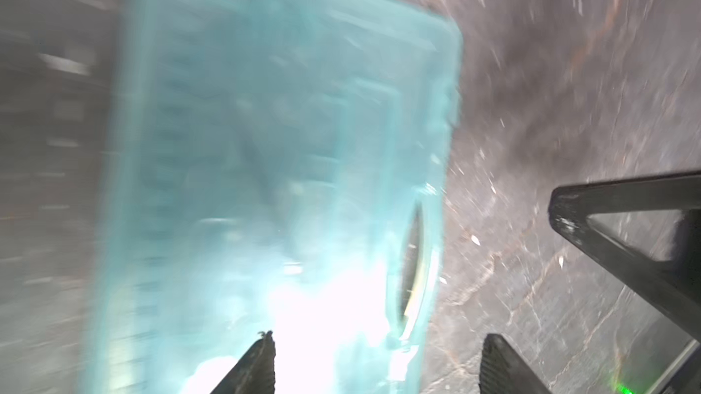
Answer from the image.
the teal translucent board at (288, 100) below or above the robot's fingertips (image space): above
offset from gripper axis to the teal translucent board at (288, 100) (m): left: 0.045, up: 0.043
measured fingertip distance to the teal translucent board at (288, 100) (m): 0.118
